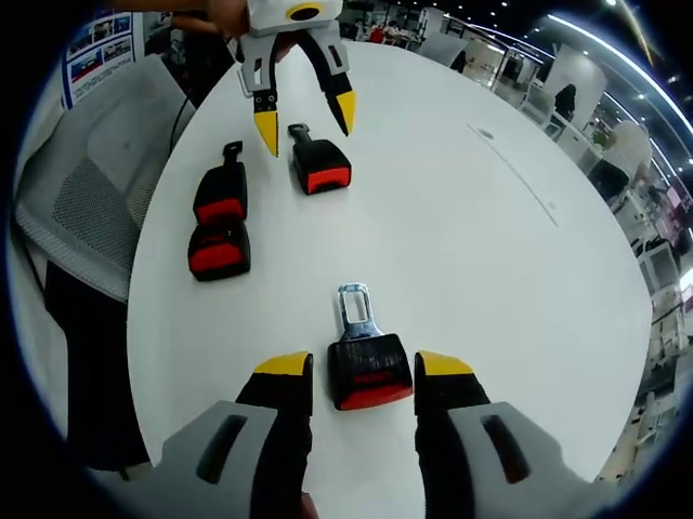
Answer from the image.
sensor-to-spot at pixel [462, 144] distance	13 inches.
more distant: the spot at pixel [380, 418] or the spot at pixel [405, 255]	The spot at pixel [405, 255].
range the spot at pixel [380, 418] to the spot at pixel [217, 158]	13 inches.
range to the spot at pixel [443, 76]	23 inches.
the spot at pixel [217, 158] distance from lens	10 inches.
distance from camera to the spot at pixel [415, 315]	7 inches.
